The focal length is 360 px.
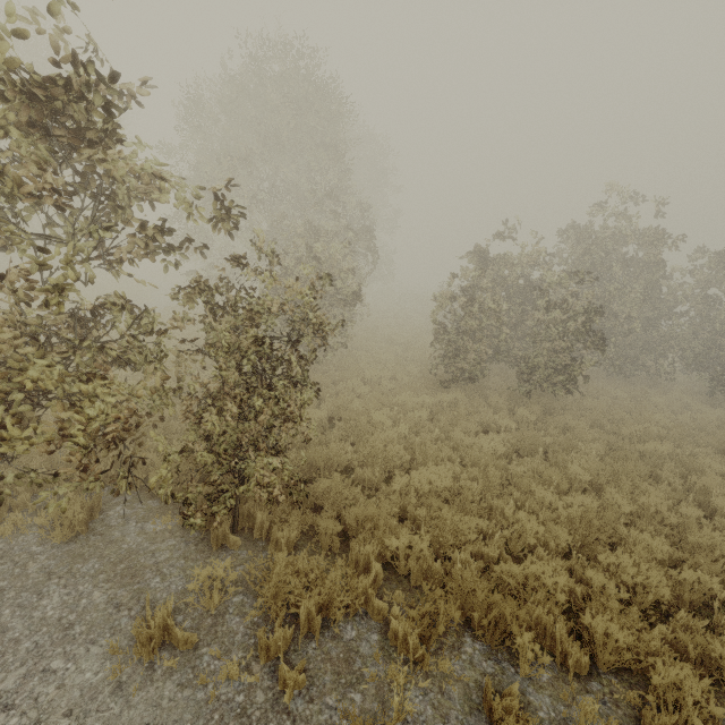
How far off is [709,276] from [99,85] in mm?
19447

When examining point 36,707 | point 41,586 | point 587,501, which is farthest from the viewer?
point 587,501

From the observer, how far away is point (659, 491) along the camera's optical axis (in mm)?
7605

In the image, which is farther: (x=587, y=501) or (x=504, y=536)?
(x=587, y=501)

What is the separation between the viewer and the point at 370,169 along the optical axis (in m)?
30.0

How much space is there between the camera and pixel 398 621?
3994 millimetres

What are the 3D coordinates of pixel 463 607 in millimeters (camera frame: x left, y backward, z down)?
(-1215, -4344, 2939)

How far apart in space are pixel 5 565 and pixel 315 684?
3834 millimetres

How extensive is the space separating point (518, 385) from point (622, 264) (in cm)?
641

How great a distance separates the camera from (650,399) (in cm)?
1349

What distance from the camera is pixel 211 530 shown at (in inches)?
185

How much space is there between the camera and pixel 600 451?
29.5ft

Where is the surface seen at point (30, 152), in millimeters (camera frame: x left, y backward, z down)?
(2567, -2799, -1622)

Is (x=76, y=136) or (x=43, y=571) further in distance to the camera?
(x=43, y=571)

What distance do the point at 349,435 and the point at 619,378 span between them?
14771mm

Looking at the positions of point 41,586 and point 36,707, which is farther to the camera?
point 41,586

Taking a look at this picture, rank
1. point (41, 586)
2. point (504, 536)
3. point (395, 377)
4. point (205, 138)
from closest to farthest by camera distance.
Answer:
1. point (41, 586)
2. point (504, 536)
3. point (395, 377)
4. point (205, 138)

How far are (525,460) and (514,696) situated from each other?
195 inches

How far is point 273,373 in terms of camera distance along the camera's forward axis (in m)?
4.91

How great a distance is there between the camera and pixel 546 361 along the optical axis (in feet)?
34.7

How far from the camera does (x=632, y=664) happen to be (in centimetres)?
391

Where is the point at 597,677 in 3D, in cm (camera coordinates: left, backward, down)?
(-252, -388, 338)

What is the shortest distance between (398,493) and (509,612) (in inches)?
96.9
